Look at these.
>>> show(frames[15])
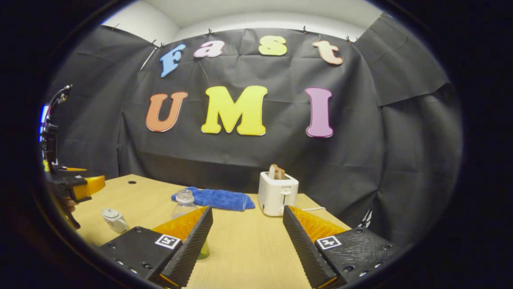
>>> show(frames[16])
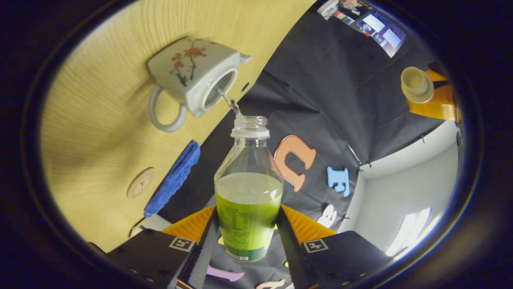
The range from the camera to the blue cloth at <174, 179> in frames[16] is 0.38 meters.
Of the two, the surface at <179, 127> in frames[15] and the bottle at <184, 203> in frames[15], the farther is the surface at <179, 127> in frames[15].
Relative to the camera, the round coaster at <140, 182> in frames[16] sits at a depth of 0.20 meters.
